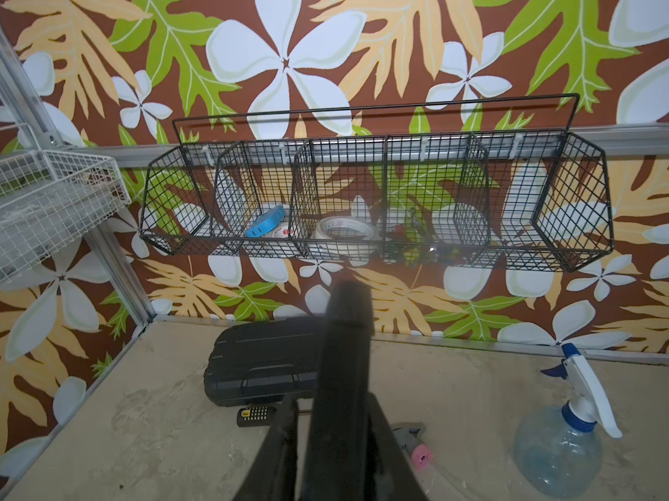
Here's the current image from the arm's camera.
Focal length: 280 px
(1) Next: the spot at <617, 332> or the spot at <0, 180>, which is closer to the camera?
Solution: spot at <0, 180>
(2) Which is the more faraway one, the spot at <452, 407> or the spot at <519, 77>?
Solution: spot at <452, 407>
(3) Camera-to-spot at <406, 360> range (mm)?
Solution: 575
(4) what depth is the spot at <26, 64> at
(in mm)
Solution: 448
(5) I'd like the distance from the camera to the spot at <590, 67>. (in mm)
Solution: 351
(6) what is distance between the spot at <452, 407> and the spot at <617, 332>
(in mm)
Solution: 365
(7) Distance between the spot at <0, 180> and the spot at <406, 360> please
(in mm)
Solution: 763
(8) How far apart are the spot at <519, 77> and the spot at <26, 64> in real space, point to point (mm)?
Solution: 754
